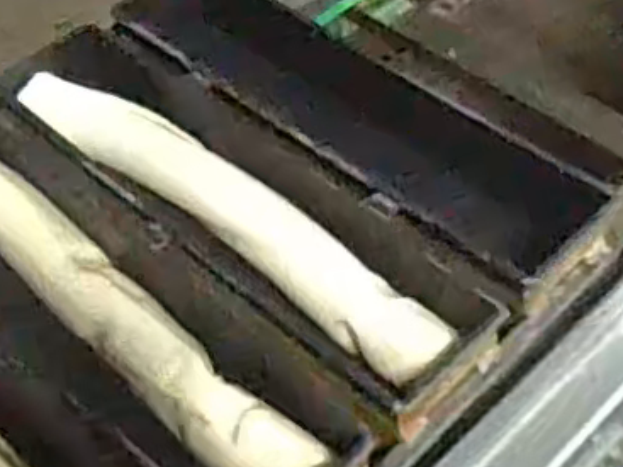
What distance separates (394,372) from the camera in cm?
57.7

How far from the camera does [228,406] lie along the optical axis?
544mm

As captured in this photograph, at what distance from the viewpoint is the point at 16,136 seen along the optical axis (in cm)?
67.9

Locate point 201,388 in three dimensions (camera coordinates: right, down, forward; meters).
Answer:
(-0.060, 0.084, 0.551)

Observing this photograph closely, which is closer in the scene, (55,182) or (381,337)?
(381,337)

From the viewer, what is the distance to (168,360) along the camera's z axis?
1.841 ft

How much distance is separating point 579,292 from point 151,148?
0.941 ft

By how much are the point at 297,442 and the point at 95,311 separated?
14.7 cm

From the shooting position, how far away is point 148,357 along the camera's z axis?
1.847 feet

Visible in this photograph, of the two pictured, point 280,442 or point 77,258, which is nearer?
point 280,442

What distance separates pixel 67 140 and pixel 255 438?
0.25 m

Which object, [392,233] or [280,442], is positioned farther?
[392,233]

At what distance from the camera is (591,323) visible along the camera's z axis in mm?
629

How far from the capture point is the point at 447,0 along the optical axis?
3.432 ft

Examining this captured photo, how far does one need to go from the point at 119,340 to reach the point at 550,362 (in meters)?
0.25

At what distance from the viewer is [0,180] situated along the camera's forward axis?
65.7 cm

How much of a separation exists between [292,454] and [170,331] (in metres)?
0.10

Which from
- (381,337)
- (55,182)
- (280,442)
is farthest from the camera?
(55,182)

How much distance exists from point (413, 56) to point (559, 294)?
0.33 meters

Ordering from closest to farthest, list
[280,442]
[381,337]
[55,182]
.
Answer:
[280,442]
[381,337]
[55,182]

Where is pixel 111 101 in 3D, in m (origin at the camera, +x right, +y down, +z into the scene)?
(-0.140, -0.092, 0.695)

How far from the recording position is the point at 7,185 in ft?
2.15

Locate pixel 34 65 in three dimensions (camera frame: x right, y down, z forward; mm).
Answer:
(-205, -125, 735)
